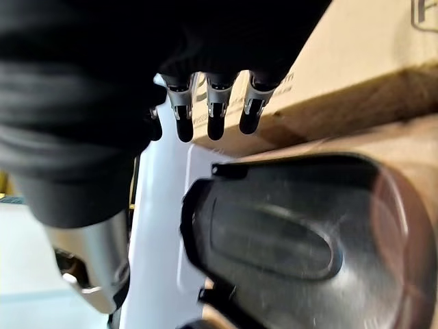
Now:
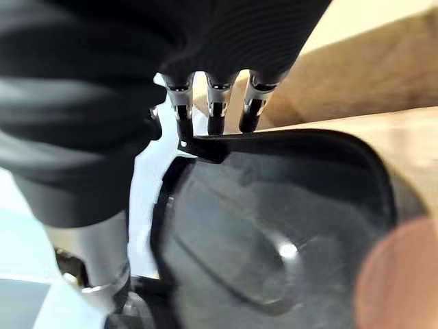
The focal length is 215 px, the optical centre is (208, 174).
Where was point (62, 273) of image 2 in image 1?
on the gripper
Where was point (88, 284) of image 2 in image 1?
on the gripper
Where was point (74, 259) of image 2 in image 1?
on the gripper
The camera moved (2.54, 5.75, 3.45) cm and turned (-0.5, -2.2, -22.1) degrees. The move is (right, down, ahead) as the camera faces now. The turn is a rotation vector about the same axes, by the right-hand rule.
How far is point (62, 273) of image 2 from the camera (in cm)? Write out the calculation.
In image 1: it moves with the camera, so can't triangulate
Depth by eye: about 7.0 cm
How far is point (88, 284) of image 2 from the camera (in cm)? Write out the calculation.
In image 1: it moves with the camera, so can't triangulate
Depth by eye: about 7.3 cm
